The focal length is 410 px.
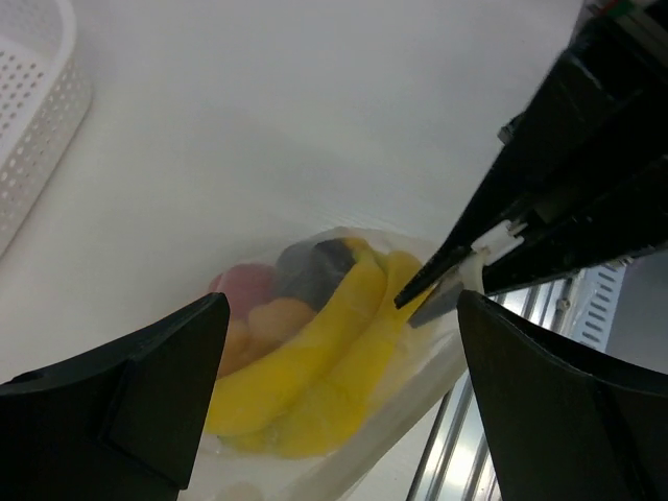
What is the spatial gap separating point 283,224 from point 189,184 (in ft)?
0.317

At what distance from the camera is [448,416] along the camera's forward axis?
1.187 ft

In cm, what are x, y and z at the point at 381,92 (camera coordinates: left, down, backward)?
(-4.5, -16.9, -43.2)

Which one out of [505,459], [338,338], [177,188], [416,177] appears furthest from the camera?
[416,177]

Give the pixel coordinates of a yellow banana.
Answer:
[313, 365]

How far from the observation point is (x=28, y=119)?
0.293m

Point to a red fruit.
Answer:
(242, 287)

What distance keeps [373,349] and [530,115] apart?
132 mm

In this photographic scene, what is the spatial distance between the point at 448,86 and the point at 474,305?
37.5 centimetres

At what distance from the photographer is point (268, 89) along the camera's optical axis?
16.42 inches

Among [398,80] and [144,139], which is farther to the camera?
[398,80]

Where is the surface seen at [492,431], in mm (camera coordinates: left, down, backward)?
(-45, 53, -118)

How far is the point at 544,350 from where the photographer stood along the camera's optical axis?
0.296 ft

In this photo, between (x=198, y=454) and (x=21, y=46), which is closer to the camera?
(x=198, y=454)

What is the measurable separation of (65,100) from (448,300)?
35.3cm

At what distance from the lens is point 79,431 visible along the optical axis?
0.223 feet

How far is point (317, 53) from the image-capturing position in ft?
1.425

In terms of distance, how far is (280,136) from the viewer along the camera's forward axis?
0.406m

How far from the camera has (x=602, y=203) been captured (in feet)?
0.390
